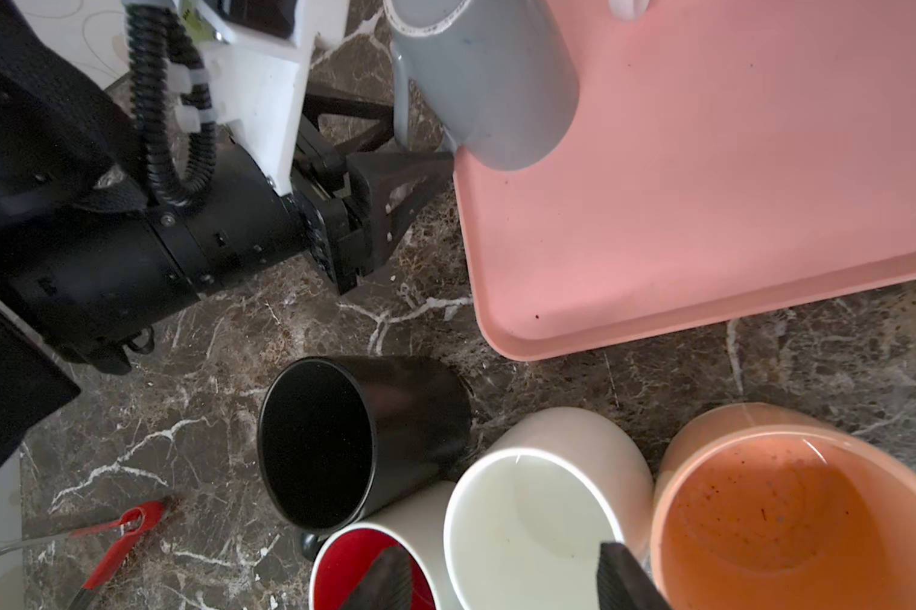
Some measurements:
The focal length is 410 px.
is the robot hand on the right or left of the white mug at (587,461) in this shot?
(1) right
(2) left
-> (2) left
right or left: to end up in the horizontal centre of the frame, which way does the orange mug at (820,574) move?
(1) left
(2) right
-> (1) left
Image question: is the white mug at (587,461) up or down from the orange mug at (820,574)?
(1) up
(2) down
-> (1) up
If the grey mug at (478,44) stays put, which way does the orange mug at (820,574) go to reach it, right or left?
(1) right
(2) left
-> (2) left
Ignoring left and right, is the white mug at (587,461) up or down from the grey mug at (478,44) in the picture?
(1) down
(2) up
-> (1) down
